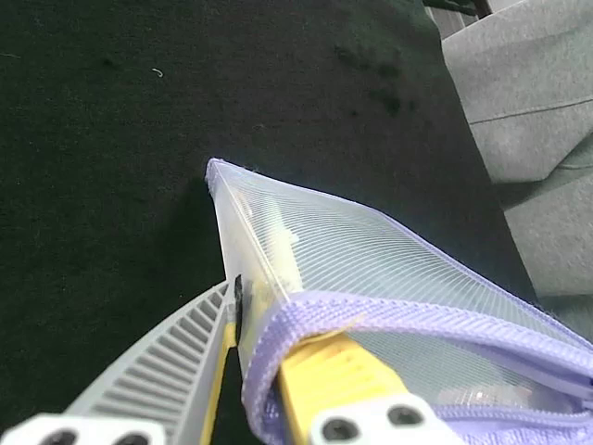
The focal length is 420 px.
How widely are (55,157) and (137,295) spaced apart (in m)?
0.095

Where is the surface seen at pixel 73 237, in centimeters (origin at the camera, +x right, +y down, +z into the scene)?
(-12.2, 1.2, 24.4)

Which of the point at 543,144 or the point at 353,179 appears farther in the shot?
the point at 543,144

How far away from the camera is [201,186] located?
29.3 centimetres

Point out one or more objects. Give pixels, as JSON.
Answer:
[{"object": "pouch", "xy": [370, 264]}]

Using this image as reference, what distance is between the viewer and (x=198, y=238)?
0.920 feet

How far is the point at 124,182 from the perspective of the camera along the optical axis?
0.879ft

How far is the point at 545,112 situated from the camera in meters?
0.590

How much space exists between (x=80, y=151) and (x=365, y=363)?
0.230m

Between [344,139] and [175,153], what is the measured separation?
6.25 inches

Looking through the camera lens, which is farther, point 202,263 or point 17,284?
point 202,263

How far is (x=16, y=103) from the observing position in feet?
0.817

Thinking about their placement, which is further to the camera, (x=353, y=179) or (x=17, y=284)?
(x=353, y=179)

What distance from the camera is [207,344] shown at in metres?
0.103

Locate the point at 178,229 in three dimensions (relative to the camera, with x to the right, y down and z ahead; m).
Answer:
(-0.071, 0.008, 0.276)

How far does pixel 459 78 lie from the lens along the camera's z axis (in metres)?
0.662

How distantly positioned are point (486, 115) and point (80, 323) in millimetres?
629

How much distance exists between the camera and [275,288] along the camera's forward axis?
0.120 meters
